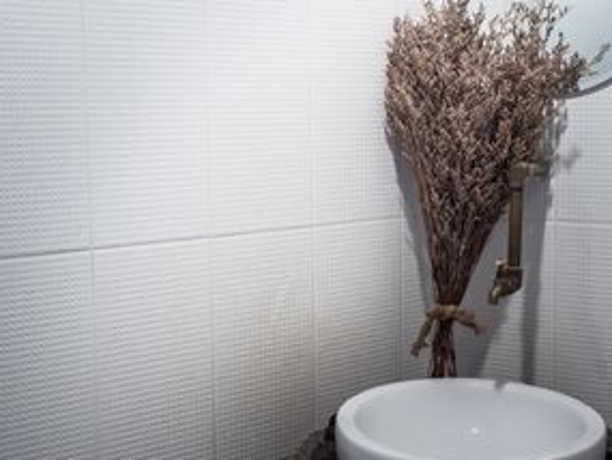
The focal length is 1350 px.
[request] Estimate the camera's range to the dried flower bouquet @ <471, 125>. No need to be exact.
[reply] 2.1m
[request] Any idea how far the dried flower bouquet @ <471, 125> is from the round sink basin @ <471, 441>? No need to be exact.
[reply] 0.5m
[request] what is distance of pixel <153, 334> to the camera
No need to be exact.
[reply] 2.0m
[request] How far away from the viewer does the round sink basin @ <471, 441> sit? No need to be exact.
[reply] 2.1m
